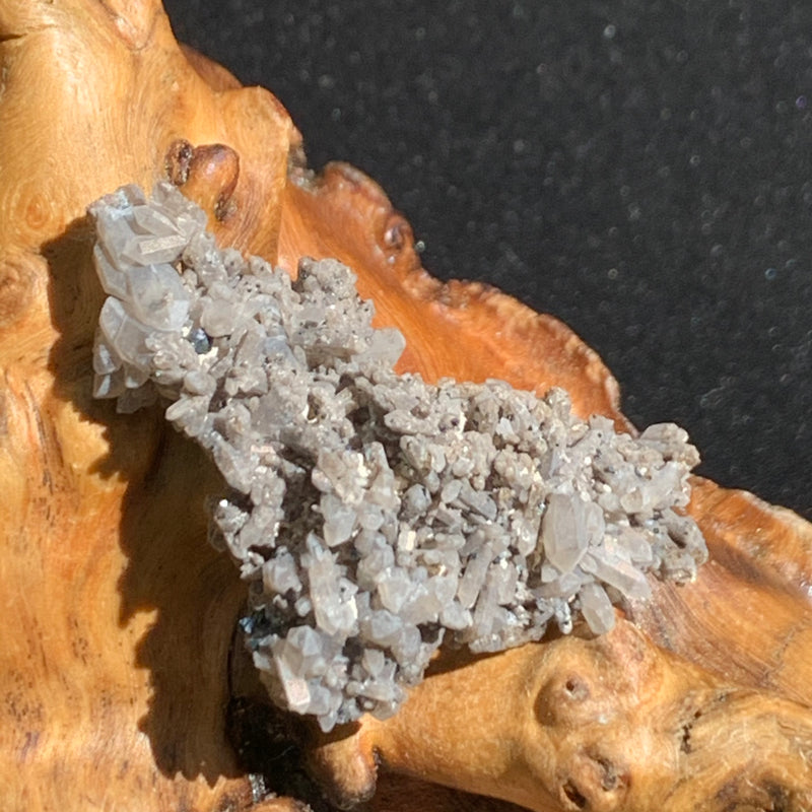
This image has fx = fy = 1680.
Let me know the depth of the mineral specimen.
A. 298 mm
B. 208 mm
B
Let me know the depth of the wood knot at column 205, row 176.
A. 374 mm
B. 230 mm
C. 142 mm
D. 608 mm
B
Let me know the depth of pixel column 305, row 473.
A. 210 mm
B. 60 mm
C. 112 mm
A
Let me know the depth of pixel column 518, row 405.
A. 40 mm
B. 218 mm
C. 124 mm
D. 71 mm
B
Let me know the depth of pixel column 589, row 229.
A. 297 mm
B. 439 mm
A
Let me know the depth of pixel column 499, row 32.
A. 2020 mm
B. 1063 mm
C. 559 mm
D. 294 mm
D
